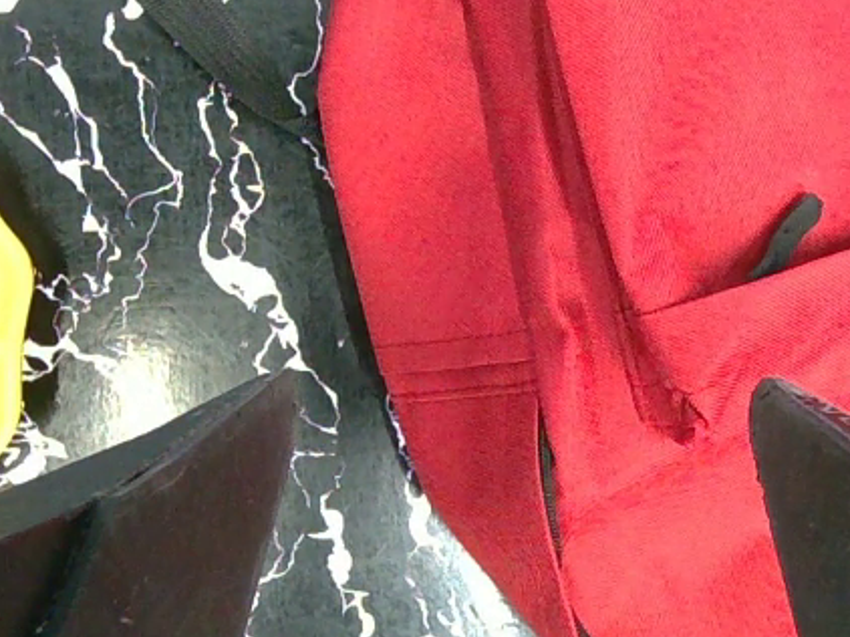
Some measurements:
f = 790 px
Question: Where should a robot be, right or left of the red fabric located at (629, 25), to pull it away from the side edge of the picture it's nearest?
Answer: left

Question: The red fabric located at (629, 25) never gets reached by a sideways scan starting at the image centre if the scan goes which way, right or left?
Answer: left

